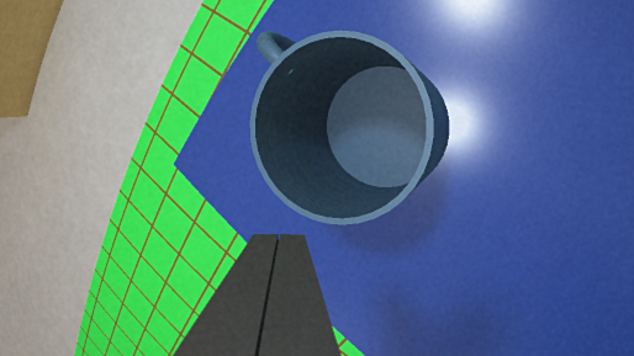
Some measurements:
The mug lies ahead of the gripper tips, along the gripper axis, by 6.7 in.
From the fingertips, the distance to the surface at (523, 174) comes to 7.5 in.
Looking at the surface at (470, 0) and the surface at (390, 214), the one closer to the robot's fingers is the surface at (390, 214).
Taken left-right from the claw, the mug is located 1.2 in right.
